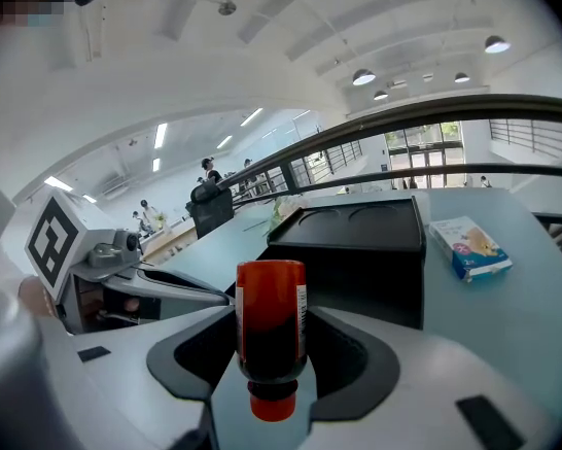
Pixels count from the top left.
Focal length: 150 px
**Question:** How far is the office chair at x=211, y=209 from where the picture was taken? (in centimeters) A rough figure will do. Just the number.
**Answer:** 127

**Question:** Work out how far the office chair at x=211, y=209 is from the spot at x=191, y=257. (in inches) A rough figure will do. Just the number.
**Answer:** 31

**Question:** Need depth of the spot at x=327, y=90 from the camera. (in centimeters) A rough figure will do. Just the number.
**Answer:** 373

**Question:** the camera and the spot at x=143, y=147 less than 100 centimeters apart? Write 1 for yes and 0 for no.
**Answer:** 0

